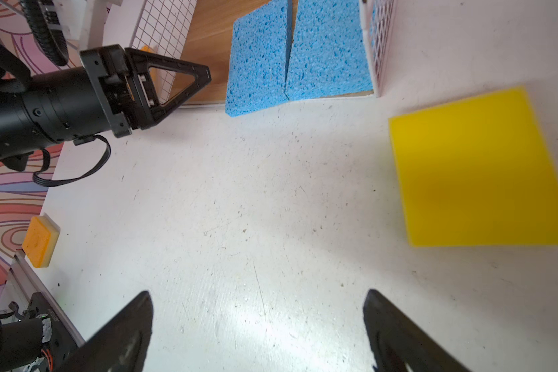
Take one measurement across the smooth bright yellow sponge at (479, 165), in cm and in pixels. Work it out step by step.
Physical size ≈ 8.3 cm
Opposite edges: (468, 98), (494, 244)
Size in pixels = √((494 − 468)² + (244 − 98)²) = 148 px
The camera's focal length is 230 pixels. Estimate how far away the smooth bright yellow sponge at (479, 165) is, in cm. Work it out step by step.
Distance = focal length × physical size ÷ size in pixels = 230 × 8.3 ÷ 148 = 12.9 cm
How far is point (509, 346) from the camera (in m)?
0.130
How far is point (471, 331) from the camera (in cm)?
13.9
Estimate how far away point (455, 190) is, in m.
0.135
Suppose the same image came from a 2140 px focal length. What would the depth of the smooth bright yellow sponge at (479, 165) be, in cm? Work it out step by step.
Distance = focal length × physical size ÷ size in pixels = 2140 × 8.3 ÷ 148 = 120.0 cm
